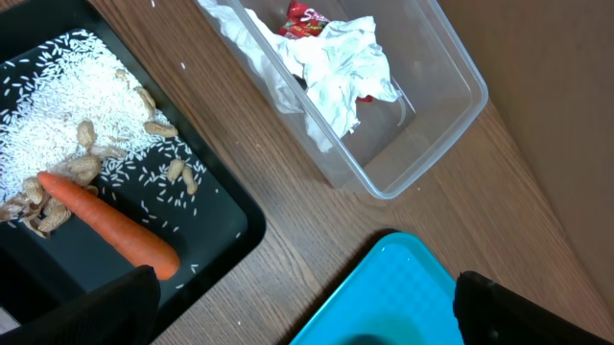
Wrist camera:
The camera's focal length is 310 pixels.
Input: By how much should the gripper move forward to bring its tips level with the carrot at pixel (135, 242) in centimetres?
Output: Around 13.9 cm forward.
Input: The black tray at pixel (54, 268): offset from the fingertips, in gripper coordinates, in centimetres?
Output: Shift 21.6 cm left, 11.6 cm down and 12.9 cm forward.
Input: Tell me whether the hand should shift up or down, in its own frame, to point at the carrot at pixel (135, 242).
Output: For pointing at the carrot at pixel (135, 242), the required vertical shift in the gripper frame is down.
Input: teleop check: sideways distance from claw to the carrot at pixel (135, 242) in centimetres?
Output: Best guess: 14.6 cm left.
